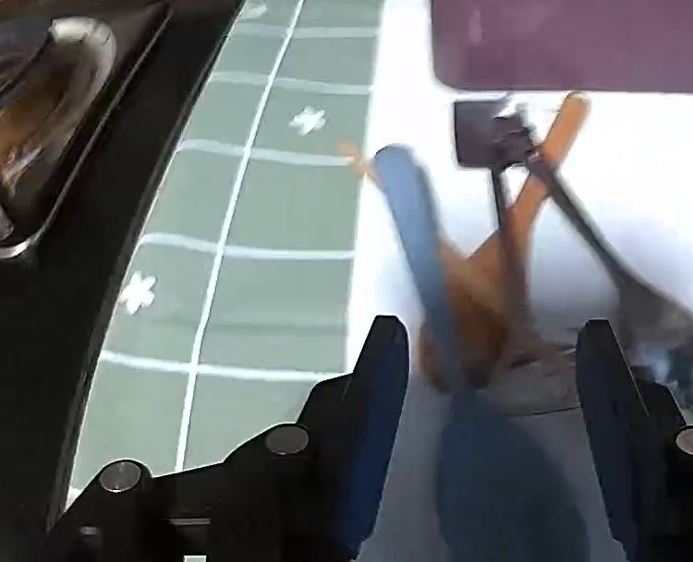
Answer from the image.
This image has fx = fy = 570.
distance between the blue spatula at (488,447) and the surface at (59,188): 203 millimetres.
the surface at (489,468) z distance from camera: 143 millimetres.
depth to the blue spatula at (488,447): 147 millimetres.
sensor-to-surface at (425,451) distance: 155 millimetres.
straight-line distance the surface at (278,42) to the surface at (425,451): 220 millimetres.
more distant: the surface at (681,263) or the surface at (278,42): The surface at (278,42).
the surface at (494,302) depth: 176 millimetres.
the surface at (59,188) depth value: 230 millimetres.
